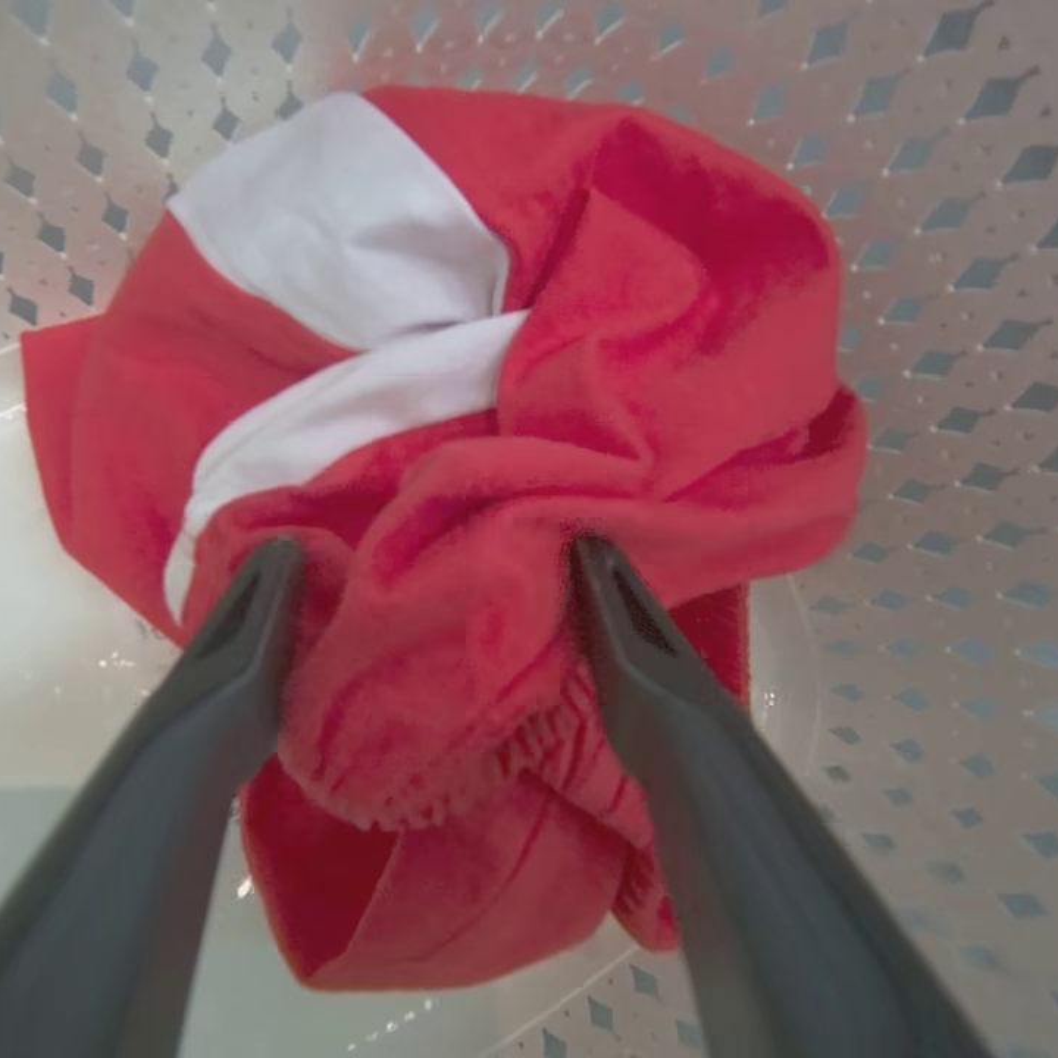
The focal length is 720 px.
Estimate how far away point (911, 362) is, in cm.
13.8
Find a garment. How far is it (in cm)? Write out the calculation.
Position in the image: (456, 347)
Endpoints: (394, 88), (528, 961)
Apparent size = sqrt((528 - 394)^2 + (961 - 88)^2) = 883 px
Real size: about 14.8 cm
Depth = focal length * real size / apparent size = 720 * 14.8 / 883 = 12.1 cm
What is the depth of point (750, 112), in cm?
13.2
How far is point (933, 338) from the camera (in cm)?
13.3
